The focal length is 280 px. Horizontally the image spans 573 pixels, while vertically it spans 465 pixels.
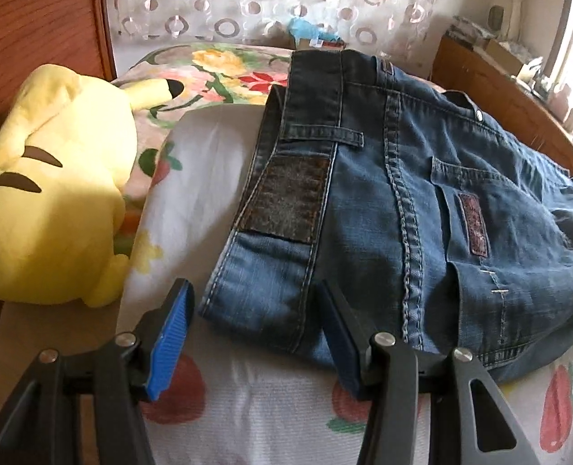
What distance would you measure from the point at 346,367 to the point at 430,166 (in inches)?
6.32

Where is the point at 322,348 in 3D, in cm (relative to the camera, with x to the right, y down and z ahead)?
(1.6, 4.8, 10.8)

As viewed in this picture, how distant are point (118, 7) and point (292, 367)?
2.024 m

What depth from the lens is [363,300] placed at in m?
0.120

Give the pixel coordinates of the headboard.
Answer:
(0, 27)

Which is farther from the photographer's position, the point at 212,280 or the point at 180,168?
the point at 180,168

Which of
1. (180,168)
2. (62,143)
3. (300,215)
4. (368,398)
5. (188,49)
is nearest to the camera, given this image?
(368,398)

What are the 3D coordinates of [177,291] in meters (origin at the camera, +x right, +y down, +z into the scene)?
(-0.042, 0.024, 0.103)

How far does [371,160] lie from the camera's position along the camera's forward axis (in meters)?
0.177

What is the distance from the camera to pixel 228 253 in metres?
0.127

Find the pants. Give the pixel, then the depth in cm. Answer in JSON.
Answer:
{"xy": [417, 207], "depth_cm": 14.9}

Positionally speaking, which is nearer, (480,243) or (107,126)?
(480,243)

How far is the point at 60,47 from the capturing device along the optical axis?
413mm

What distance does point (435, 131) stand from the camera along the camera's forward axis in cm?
18.8

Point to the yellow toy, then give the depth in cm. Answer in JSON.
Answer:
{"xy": [50, 194], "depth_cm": 21.7}

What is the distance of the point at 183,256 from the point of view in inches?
5.27

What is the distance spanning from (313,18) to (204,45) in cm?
91.5

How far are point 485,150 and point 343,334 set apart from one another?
0.708 feet

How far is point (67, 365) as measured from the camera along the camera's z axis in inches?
2.27

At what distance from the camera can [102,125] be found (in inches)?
12.42
